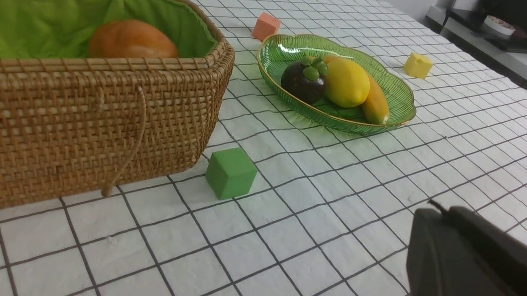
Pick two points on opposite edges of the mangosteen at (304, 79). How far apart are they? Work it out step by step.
Real size ≈ 6.1 cm
Opposite edges: (281, 77), (324, 81)
Apparent size = √((324 − 281)² + (81 − 77)²) = 43 px
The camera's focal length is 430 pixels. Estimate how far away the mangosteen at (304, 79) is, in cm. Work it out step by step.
Distance from the camera = focal length × real size ÷ apparent size = 430 × 6.1 ÷ 43 = 61.0 cm
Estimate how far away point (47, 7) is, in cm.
41.8
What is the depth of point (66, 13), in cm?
43.0
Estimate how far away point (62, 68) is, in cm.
30.8
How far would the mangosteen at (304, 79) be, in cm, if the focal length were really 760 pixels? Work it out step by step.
Distance from the camera = focal length × real size ÷ apparent size = 760 × 6.1 ÷ 43 = 107.8 cm
